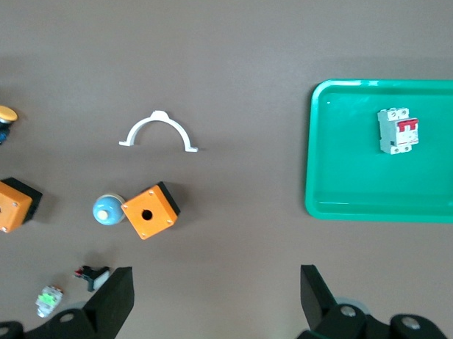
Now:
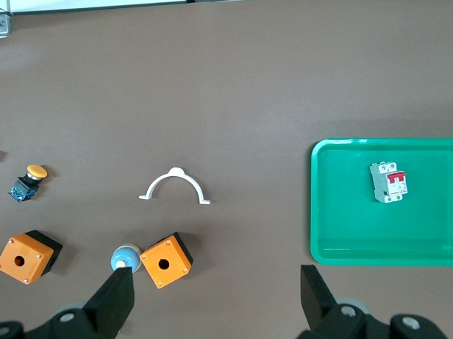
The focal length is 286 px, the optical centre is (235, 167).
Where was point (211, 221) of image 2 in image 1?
[199, 170]
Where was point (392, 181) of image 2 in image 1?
[402, 130]
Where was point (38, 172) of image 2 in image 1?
[7, 115]
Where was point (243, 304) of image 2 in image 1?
[232, 256]
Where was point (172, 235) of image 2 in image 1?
[156, 184]
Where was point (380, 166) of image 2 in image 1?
[390, 113]
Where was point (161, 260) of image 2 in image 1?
[144, 211]
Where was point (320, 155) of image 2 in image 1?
[322, 98]
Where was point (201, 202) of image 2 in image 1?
[188, 149]
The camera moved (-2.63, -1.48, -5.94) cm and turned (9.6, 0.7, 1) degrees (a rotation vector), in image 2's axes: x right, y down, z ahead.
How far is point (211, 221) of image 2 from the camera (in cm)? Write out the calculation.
In image 1: (199, 170)
Lens distortion: small
Without the rotation = (199, 170) rotated by (-9.6, -0.7, -1) degrees = (195, 219)
Parallax in x = 195 - 211 = -16 px
Pixels from centre = 195 - 235 = -40 px
Depth = (focal length * move right - pixels from centre * move ahead) / parallax = (286 * (-2.63) - (-40) * (-5.94)) / (-16) = (-752.18 - 237.6) / (-16) = -989.78 / (-16) = 61.9 cm
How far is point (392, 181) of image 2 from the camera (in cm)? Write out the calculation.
In image 1: (402, 130)
Lens distortion: small
Without the rotation = (402, 130) rotated by (-9.6, -0.7, -1) degrees = (396, 175)
Parallax in y = 175 - 181 = -6 px, too small to triangulate
Depth ~ 54.1 cm
